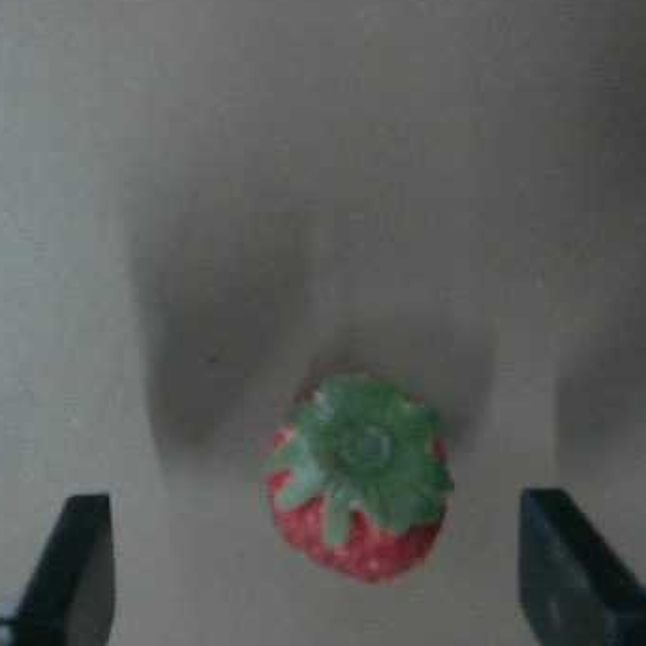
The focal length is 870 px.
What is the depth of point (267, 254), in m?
0.150
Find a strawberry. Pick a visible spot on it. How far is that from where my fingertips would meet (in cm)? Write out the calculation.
Where the fingertips would meet: pixel (312, 529), depth ≈ 16.0 cm
Strawberry: pixel (359, 476), depth ≈ 13.9 cm
Ahead = object depth - fingertip depth = 13.9 - 16.0 = -2.1 cm
Right of the fingertips ≈ 0.6 cm
Down from the fingertips ≈ -1.6 cm
Total distance = √(ahead² + right² + down²) = √((-2.1)² + 0.6² + (-1.6)²) = 2.7 cm
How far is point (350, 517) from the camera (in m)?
0.137
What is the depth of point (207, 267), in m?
0.151
